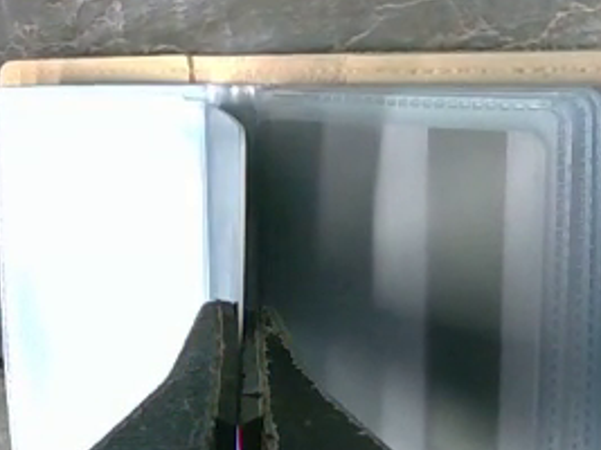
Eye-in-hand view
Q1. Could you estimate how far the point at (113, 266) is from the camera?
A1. The depth is 18.6 centimeters.

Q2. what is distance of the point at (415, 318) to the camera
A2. The camera is 14.1 centimeters from the point at (415, 318).

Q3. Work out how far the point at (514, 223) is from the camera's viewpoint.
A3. Maybe 12.7 centimeters.

